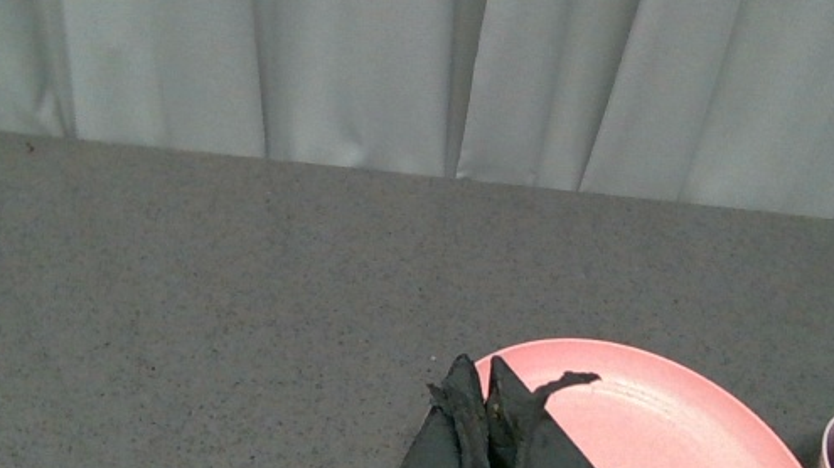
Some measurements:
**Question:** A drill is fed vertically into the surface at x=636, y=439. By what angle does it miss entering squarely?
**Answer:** ~1 degree

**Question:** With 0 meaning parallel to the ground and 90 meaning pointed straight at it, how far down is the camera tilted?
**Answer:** ~34 degrees

